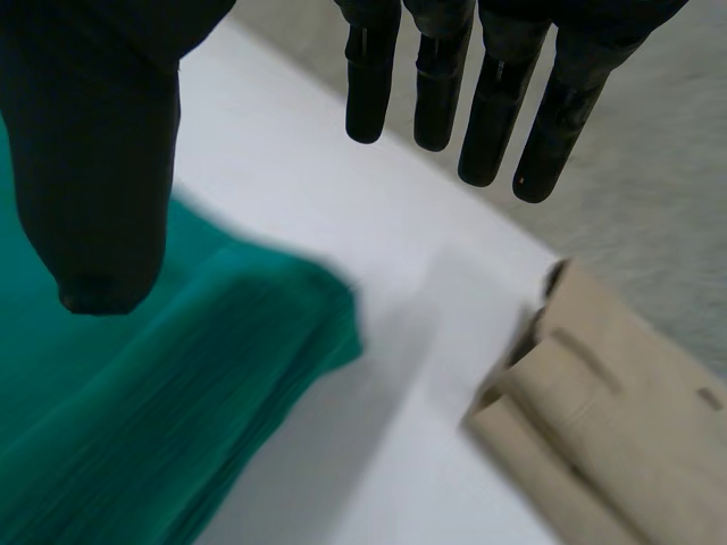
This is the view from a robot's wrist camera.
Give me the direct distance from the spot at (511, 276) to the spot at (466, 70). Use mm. Approx. 273 mm.
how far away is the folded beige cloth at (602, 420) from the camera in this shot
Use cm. Approx. 22 cm.
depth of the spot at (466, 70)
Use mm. Approx. 561 mm.
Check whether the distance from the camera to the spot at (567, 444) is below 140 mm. No.
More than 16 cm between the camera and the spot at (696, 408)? Yes.
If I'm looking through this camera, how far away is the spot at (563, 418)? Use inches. Approx. 8 in.
